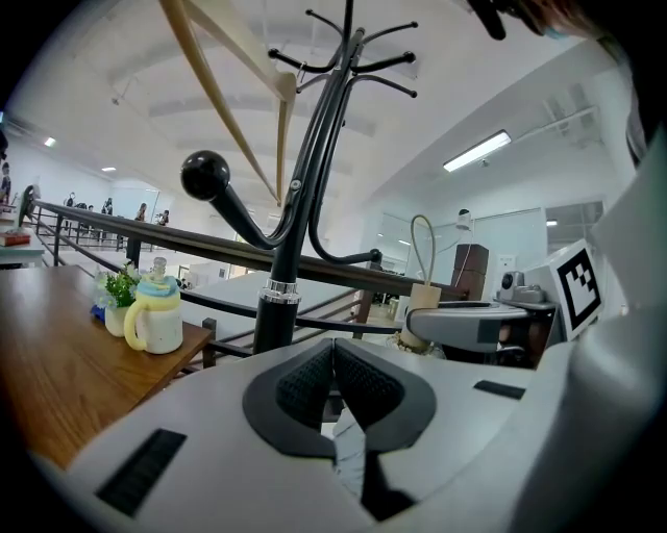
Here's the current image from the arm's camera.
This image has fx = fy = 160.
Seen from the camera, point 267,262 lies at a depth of 49.6 cm.
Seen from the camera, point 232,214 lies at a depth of 7.4 cm.
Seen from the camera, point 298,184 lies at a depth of 15.9 cm.
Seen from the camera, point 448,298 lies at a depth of 68.5 cm.
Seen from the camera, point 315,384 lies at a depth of 7.9 cm.
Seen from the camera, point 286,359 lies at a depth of 7.3 cm.
